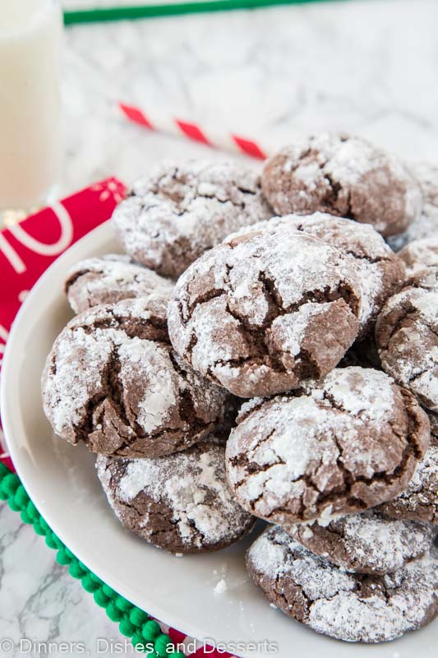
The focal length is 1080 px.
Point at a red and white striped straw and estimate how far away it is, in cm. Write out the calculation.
Position in the image: (195, 132)
Edges: (121, 109), (269, 154)
Apparent span = sqrt((269 - 121)**2 + (154 - 109)**2) = 155 px
True span ~ 6.5 cm
Depth = focal length * true span / apparent span = 1080 * 6.5 / 155 = 45.3 cm
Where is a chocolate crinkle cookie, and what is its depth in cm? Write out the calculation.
Position in the image: (326, 448)
Edges: (229, 479), (425, 415)
Apparent span = sqrt((425 - 229)**2 + (479 - 415)**2) = 206 px
True span ~ 4.9 cm
Depth = focal length * true span / apparent span = 1080 * 4.9 / 206 = 25.7 cm
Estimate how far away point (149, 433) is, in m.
0.273
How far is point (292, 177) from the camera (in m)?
0.321
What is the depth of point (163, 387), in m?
0.277
